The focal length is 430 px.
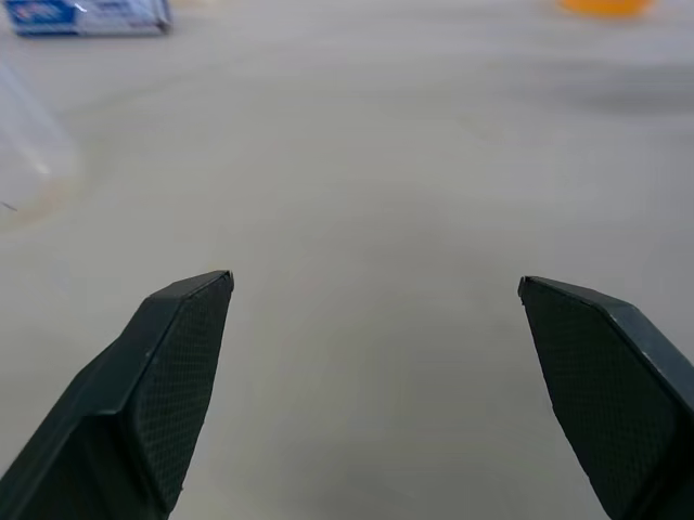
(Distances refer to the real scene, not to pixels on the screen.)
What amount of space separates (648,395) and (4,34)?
1.877ft

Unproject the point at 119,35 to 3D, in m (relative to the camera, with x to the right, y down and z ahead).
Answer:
(-0.217, -0.215, 0.400)

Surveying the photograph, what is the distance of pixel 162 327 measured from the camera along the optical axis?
0.218 ft

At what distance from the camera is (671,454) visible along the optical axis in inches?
2.28

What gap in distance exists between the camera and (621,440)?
0.065 meters

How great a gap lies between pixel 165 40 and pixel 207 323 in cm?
40.6

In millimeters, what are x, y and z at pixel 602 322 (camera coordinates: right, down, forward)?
(43, 10, 71)

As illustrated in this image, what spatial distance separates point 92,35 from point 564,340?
0.485 meters

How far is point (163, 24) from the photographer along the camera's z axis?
39.5cm

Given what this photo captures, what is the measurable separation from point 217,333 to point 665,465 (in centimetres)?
7.8

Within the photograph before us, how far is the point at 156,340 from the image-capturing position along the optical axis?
0.064m

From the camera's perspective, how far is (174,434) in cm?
6.7

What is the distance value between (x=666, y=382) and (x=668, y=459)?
0.010 meters

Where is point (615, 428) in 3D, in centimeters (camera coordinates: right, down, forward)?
(4.2, 2.7, 6.7)

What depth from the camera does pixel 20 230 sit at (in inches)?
7.22

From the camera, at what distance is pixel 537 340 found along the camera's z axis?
0.302ft

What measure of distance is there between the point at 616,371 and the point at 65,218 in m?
0.212

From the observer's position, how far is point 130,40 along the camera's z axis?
0.395 m
